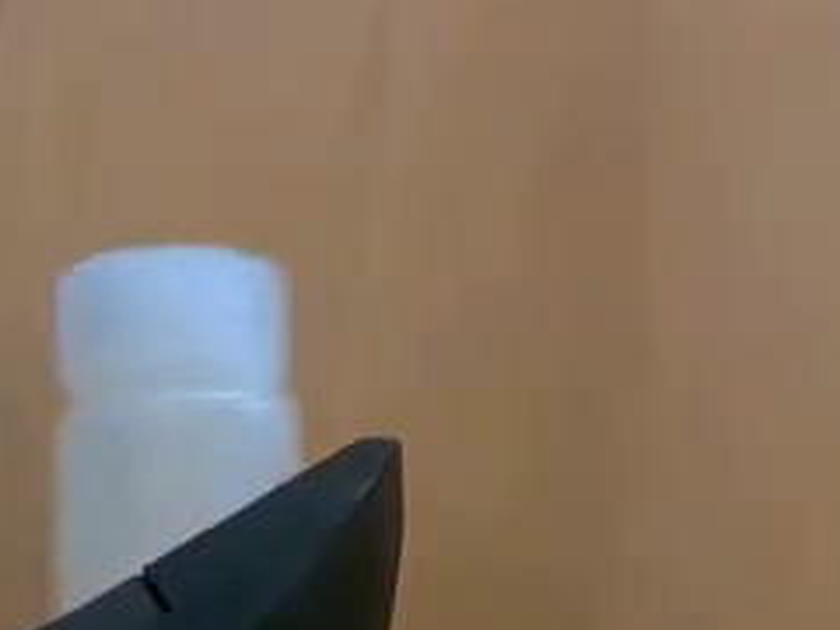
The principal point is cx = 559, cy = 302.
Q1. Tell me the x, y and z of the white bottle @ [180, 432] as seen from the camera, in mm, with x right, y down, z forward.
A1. (-53, 18, 158)

